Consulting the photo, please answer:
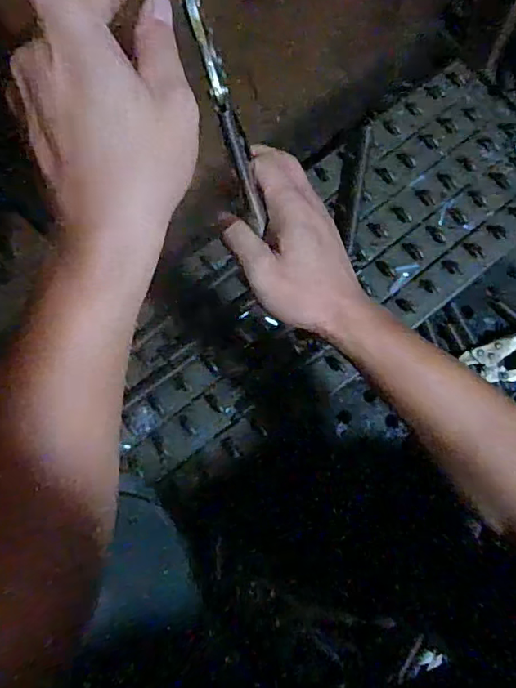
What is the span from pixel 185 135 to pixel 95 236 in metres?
0.067

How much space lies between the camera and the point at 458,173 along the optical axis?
793 mm

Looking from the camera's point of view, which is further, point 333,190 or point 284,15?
point 333,190

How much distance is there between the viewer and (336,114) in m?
0.787

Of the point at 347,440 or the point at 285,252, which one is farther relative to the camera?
the point at 347,440

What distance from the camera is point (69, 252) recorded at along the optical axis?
0.858ft

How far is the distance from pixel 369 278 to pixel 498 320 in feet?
0.740

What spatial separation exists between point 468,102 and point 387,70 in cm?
13.4

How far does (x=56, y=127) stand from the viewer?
0.829 ft

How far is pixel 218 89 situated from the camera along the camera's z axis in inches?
12.59

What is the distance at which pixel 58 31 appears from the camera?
0.240 meters

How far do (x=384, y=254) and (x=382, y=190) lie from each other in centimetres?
9.8

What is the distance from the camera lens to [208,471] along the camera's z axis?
0.767 meters

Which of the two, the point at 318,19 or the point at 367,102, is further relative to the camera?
the point at 367,102

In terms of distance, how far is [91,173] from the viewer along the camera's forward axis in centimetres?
25.2

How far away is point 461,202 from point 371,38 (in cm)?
27.2

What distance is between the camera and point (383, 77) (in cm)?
78.9

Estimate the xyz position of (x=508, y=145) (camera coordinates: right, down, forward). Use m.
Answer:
(0.378, -0.301, 0.785)

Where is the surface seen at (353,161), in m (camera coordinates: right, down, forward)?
(0.142, -0.274, 0.799)

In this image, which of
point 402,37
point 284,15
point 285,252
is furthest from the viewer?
point 402,37

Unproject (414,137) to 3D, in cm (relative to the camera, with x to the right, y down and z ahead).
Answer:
(23.6, -31.5, 80.1)

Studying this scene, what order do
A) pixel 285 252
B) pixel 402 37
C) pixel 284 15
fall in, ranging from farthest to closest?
pixel 402 37 > pixel 284 15 > pixel 285 252

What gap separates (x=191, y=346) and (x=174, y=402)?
7.8 centimetres
